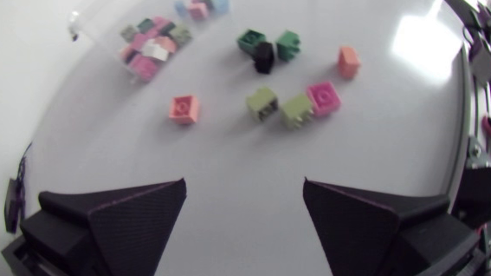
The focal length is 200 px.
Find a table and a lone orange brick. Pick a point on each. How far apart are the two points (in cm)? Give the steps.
Table: pixel (235, 140), depth ≈ 23.4 cm
Lone orange brick: pixel (184, 109), depth ≈ 24.3 cm
Offset across the image ≈ 7.8 cm
Depth offset = 24.3 - 23.4 = 0.9 cm
Straight-line distance = √(offset across the image² + depth offset²) = √(7.8² + 0.9²) = 7.9 cm
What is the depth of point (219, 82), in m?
0.27
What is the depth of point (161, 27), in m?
0.26
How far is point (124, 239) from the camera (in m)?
0.05
